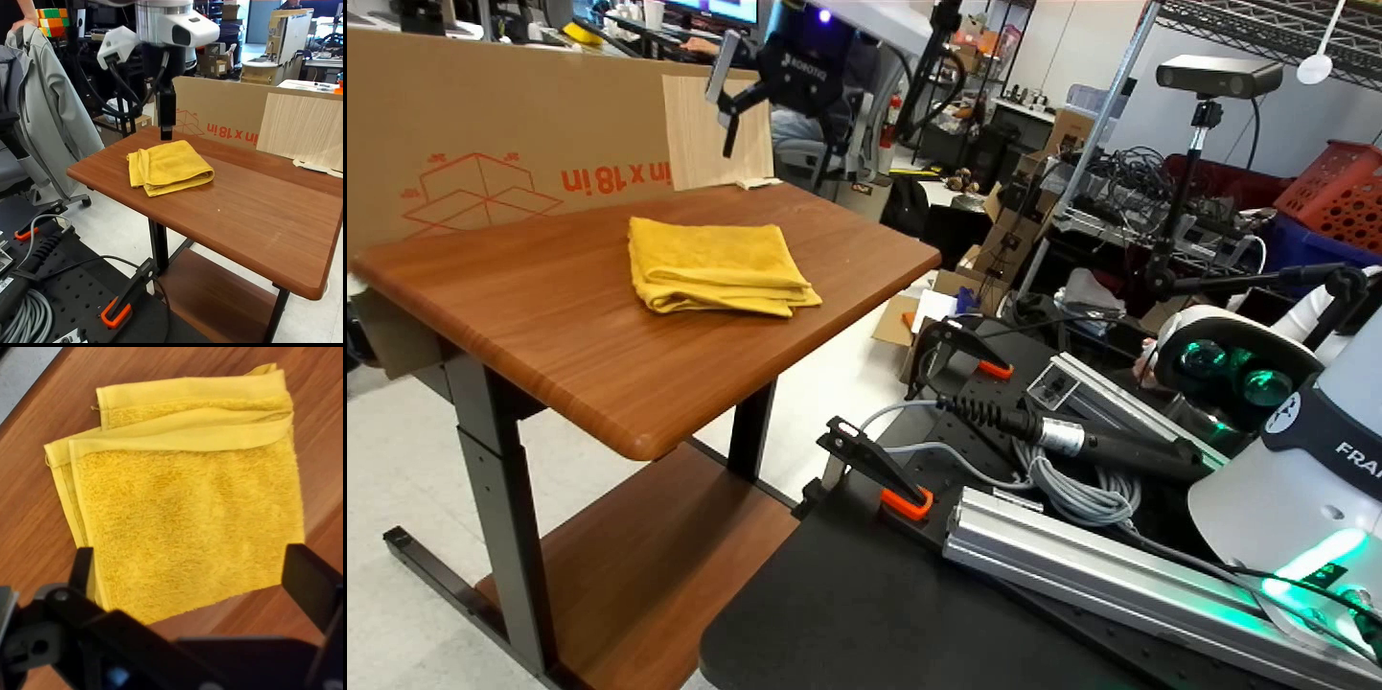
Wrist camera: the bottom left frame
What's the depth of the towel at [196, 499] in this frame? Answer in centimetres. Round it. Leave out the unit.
27
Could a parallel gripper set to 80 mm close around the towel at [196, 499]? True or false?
false
